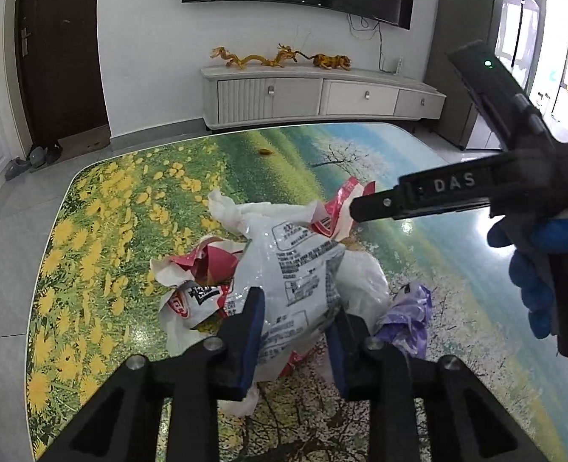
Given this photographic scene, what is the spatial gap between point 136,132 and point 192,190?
142.9cm

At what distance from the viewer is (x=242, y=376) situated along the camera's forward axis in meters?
0.071

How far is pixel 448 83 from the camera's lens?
156.7 centimetres

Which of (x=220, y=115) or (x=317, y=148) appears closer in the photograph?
(x=317, y=148)

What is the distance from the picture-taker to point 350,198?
22.5cm

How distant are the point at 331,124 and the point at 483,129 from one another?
2.070m

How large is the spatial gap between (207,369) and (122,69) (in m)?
1.605

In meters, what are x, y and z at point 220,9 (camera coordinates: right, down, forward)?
(-0.362, -1.196, 1.009)

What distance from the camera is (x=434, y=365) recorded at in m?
0.069

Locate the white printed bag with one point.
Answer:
(298, 271)

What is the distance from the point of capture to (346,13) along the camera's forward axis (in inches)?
48.35

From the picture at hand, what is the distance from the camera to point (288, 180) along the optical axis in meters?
0.290

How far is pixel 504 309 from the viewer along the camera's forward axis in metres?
0.170

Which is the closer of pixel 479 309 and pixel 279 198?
pixel 479 309

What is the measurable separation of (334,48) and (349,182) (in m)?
1.659

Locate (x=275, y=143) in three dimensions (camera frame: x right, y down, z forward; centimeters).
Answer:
(-1.3, -12.3, 35.6)

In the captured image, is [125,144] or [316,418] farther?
[125,144]

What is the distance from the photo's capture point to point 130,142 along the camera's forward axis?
134.3 cm
